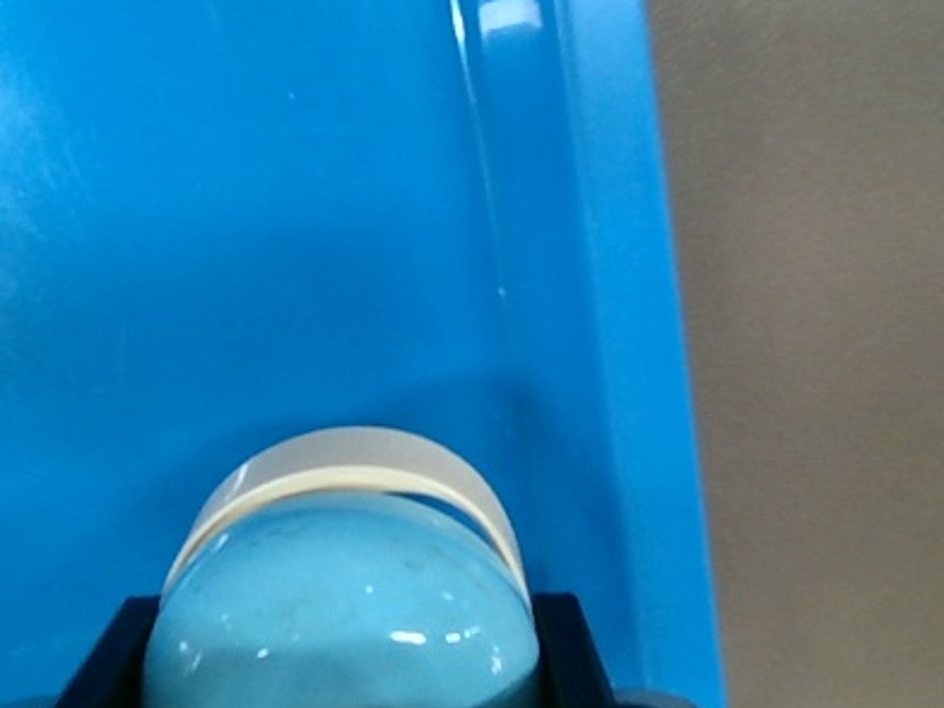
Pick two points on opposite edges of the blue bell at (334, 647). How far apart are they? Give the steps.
Real size ~ 5.3 cm
Endpoints: (148, 647), (538, 647)
Size in the image = 538 - 148 = 390 px
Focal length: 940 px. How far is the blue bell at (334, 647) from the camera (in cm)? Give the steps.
Distance = focal length * real size / size in the image = 940 * 5.3 / 390 = 12.8 cm
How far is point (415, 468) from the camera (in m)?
0.142
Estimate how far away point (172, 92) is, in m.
0.163
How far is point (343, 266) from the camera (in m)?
0.170
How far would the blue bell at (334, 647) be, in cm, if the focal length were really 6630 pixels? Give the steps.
Distance = focal length * real size / size in the image = 6630 * 5.3 / 390 = 90.1 cm
